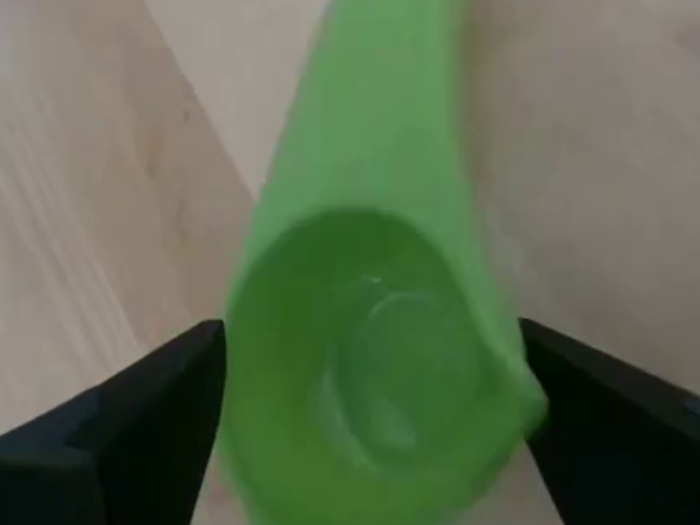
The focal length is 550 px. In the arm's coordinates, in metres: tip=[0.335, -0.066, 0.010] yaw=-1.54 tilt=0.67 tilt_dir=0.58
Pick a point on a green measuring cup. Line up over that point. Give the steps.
Green measuring cup: pixel (383, 398)
Going straight down, the gripper lands at: (367, 340)
Offset right in the image ≈ 0.004 m
Offset up in the image ≈ -0.011 m
Image right, in the arm's axes = (cos(yaw), sin(yaw)) = (cos(-1.54), sin(-1.54)) = (0.031, -1.000)
Image up, in the arm's axes = (-sin(yaw), cos(yaw)) = (1.000, 0.031)
Move = offset right * image right + offset up * image up = 0.004 * (0.031, -1.000) + (-0.011) * (1.000, 0.031) = (-0.011, -0.004) m
Goal = tip + move = (0.335, -0.066) + (-0.011, -0.004) = (0.324, -0.070) m
Distance to move = sqrt((-0.011)^2 + (-0.004)^2) = 0.012 m
Lined up already (within 0.02 m)? 0.012 < 0.02, so yes
